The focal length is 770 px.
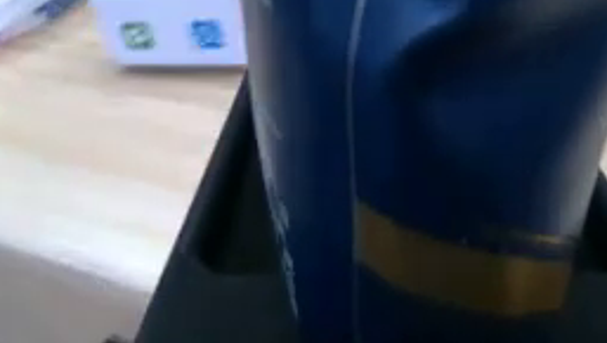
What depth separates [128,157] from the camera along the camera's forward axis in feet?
1.355

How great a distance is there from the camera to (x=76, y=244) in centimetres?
38.4

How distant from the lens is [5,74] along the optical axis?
1.647 feet

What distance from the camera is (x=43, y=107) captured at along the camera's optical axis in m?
0.466

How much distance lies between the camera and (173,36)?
1.331 ft

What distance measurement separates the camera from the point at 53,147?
439 millimetres

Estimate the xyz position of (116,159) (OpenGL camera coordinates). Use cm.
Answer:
(-9.9, 0.7, -41.4)

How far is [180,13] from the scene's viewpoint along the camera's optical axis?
394mm

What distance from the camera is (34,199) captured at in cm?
41.6

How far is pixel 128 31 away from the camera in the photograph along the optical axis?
0.415m
